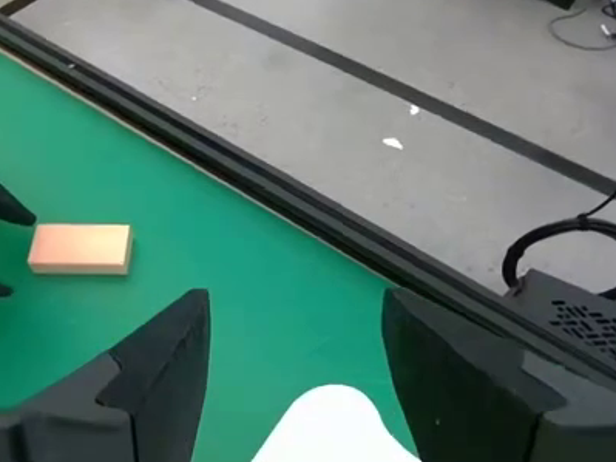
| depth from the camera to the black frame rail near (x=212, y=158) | 351 mm. |
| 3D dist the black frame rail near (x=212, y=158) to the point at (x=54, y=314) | 147 mm. |
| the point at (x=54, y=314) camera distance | 289 mm. |
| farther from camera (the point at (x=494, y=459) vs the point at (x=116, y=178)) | The point at (x=116, y=178). |
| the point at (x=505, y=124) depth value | 1677 mm. |
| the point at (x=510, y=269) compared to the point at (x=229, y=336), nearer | The point at (x=229, y=336). |
